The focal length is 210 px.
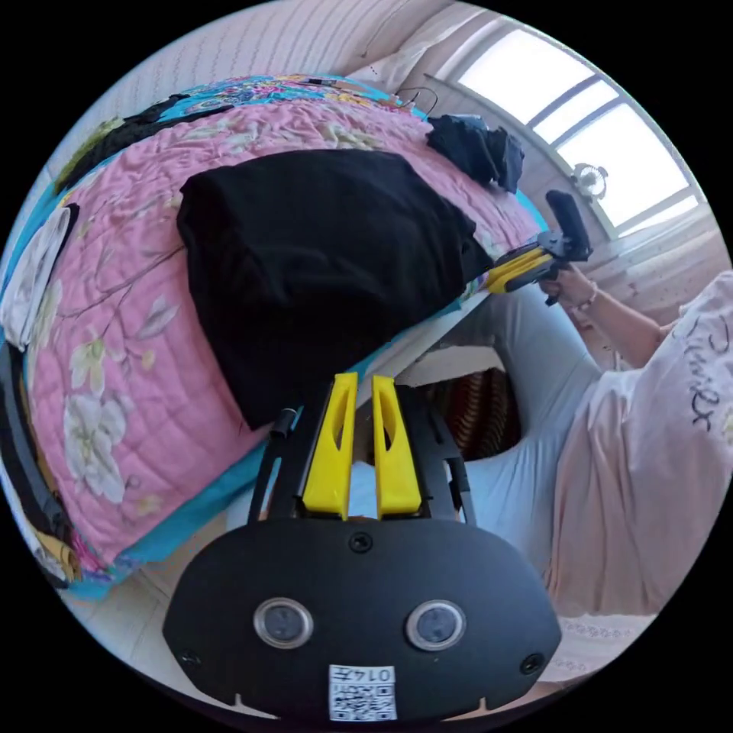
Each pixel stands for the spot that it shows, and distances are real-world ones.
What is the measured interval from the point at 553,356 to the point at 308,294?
552 millimetres

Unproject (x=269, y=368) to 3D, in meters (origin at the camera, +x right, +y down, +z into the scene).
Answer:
(-0.116, -0.007, 0.234)

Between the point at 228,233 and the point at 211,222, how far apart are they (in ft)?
0.141

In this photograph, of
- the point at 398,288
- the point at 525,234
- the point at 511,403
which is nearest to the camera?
the point at 398,288

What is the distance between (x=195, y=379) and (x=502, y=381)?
25.36 inches

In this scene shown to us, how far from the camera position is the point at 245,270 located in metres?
0.209

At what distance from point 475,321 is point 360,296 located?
23.77 inches

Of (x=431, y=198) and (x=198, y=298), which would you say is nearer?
(x=198, y=298)

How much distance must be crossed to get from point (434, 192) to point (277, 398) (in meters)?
0.513

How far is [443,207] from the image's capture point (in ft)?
1.196

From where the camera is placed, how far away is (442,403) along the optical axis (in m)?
0.679

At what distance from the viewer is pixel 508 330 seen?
548mm

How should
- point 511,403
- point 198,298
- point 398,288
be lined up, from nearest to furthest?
point 198,298 < point 398,288 < point 511,403

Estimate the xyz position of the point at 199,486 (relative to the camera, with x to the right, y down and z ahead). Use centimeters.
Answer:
(-22.4, 14.8, 20.6)

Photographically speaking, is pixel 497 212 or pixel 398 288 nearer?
pixel 398 288

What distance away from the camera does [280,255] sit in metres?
0.227

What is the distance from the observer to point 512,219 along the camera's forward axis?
659mm

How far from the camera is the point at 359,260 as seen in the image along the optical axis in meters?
0.278

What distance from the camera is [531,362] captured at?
1.484ft

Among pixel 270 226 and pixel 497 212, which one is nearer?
pixel 270 226

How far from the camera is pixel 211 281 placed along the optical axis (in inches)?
8.43

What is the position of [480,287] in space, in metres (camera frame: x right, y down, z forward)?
(0.320, -0.249, 0.543)

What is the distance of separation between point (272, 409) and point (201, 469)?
128mm
